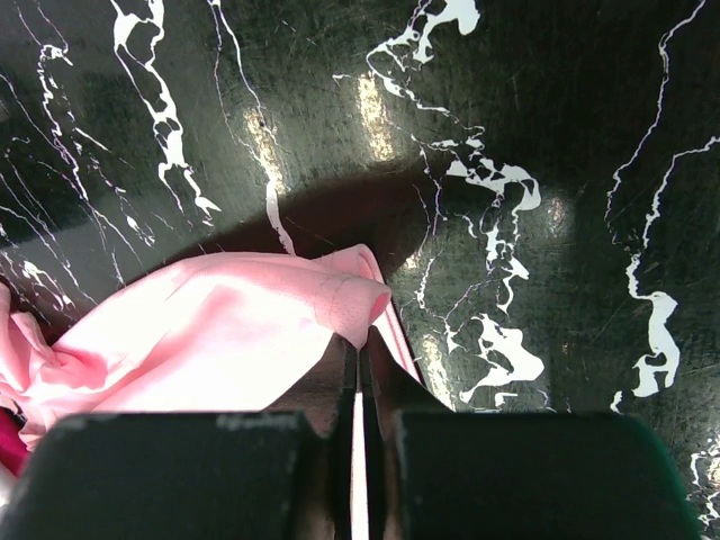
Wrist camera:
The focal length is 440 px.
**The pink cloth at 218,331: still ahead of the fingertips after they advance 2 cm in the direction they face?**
Yes

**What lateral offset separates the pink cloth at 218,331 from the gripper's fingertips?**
Left 7.1 cm

